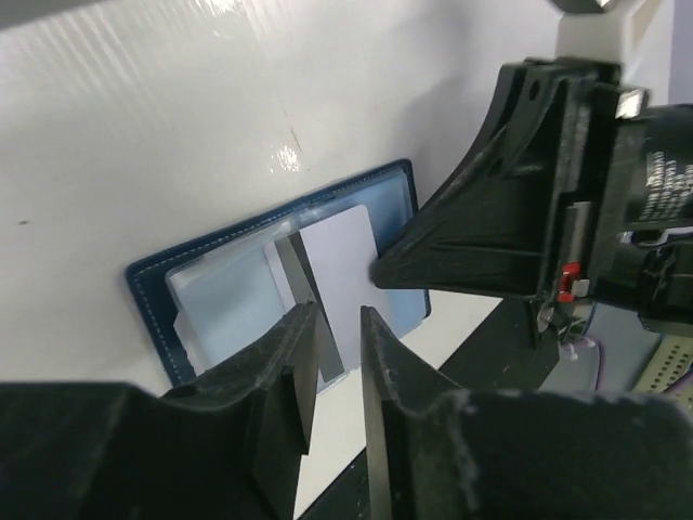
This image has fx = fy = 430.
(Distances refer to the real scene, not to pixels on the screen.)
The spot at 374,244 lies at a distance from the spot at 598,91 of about 11.8 cm.
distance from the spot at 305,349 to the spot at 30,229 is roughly 10.3 cm
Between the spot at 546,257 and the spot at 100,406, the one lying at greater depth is the spot at 546,257.
